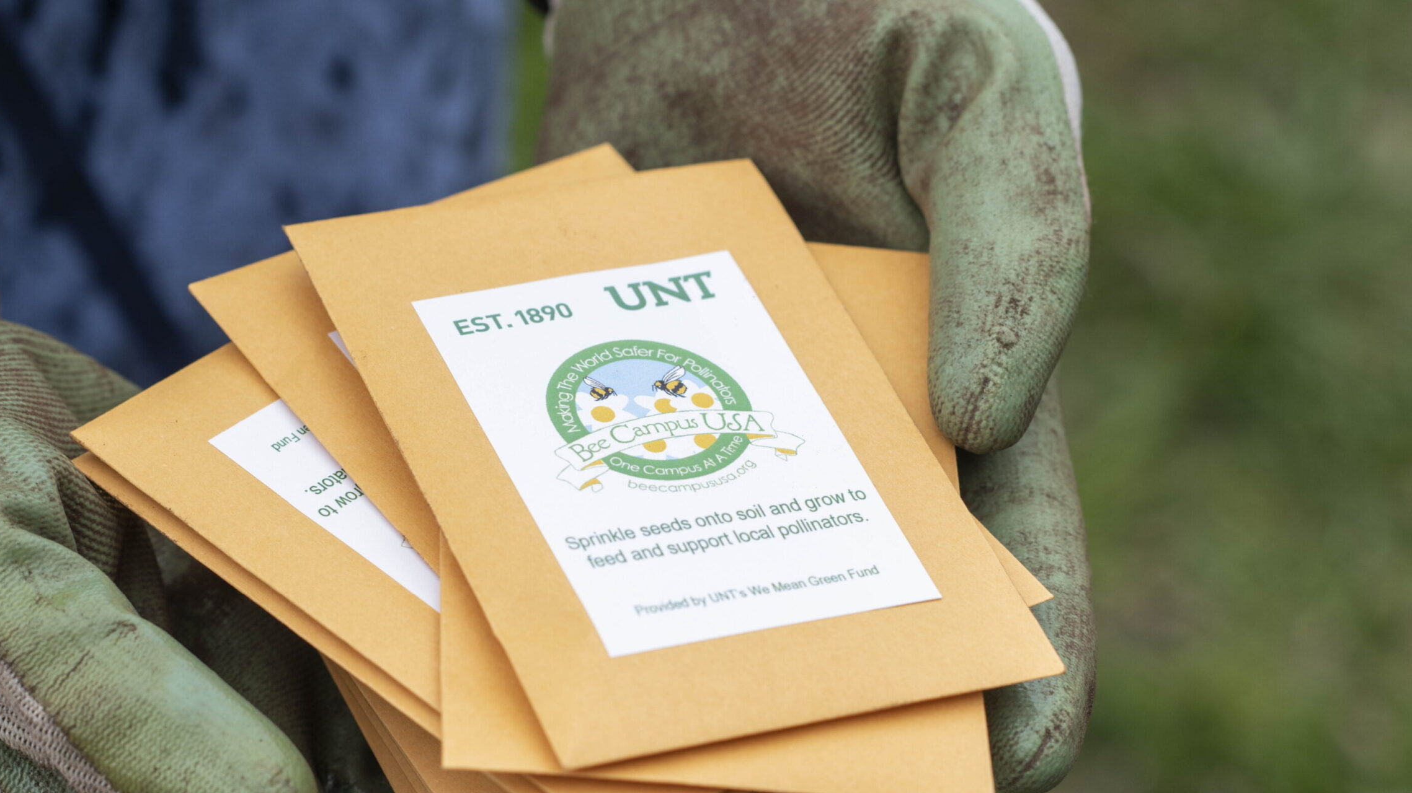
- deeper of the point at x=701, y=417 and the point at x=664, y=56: the point at x=664, y=56
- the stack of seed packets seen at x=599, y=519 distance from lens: 30.0 cm
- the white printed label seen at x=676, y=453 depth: 30.9 cm
